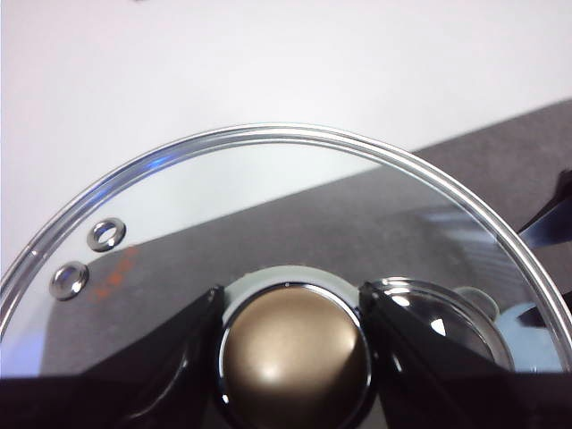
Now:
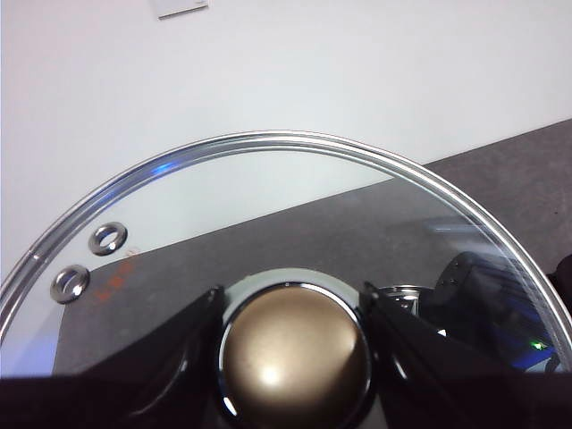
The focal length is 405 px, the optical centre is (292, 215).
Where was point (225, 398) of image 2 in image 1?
moved
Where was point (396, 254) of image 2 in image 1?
[389, 243]
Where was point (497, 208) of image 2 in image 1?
[489, 195]
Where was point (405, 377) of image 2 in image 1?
on the gripper
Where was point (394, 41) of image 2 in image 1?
[384, 26]
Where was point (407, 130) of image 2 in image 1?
[398, 116]
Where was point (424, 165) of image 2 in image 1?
[416, 152]
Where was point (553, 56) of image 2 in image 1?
[544, 39]
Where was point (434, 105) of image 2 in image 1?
[425, 91]
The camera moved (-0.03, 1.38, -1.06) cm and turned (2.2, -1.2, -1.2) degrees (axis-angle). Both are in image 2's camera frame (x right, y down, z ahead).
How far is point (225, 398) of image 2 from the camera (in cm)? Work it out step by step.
In image 1: it moved, so can't triangulate
Estimated depth ≈ 9.9 cm
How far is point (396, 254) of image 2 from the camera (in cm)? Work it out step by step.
In image 1: (389, 243)
Lens distortion: small
With the camera's turn undone = (389, 243) rotated by (-2.2, 1.2, 1.2) degrees = (398, 261)
Parallax in y = 261 − 254 = 7 px, too small to triangulate
Estimated depth ≈ 83.1 cm
